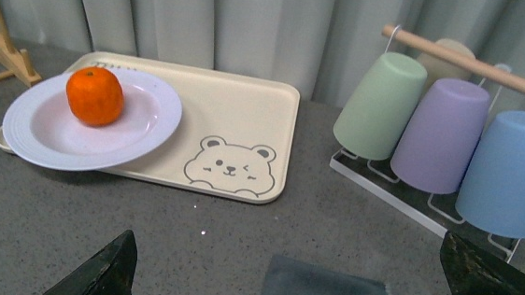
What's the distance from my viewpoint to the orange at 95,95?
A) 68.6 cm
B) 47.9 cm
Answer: B) 47.9 cm
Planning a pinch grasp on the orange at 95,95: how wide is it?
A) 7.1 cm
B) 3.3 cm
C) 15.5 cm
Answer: A) 7.1 cm
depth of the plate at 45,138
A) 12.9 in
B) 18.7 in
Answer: B) 18.7 in
